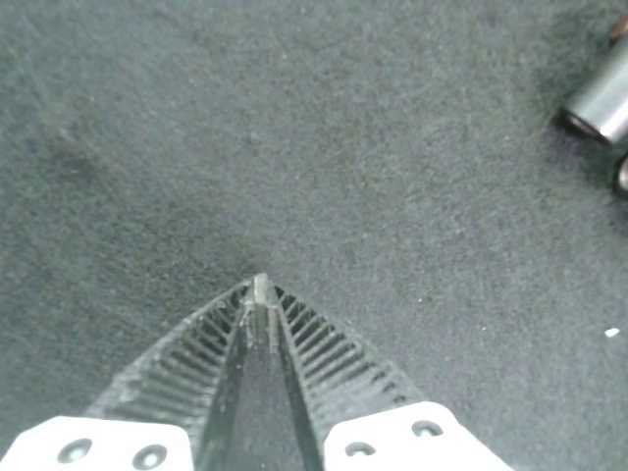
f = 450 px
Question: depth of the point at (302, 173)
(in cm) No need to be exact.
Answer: Depth: 13 centimetres.

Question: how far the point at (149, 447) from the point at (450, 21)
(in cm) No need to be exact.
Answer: Roughly 13 centimetres.

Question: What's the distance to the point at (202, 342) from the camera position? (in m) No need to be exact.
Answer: The camera is 0.10 metres from the point at (202, 342).

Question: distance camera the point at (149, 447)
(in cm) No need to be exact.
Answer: Approximately 7 centimetres.

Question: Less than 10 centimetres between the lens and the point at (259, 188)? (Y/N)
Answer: N

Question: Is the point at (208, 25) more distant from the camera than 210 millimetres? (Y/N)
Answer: N

